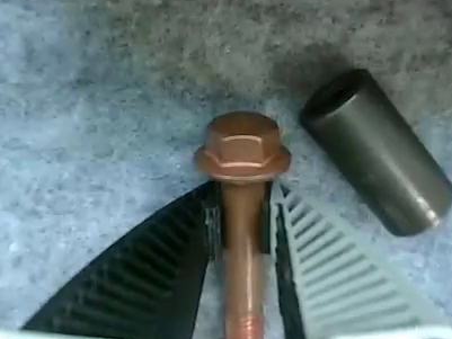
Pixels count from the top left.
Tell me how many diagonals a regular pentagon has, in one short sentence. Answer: A regular pentagon has five diagonals.
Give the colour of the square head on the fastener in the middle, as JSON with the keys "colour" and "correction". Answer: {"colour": "copper", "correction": "The head is hexagonal, not square."}
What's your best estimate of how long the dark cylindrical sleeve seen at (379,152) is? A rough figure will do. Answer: About 4cm.
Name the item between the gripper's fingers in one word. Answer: Bolt
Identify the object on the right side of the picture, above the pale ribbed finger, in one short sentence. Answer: It is a dark, hollow metal cylinder, like a sleeve.
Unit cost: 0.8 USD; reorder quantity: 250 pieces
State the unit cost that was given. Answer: 0.8 USD
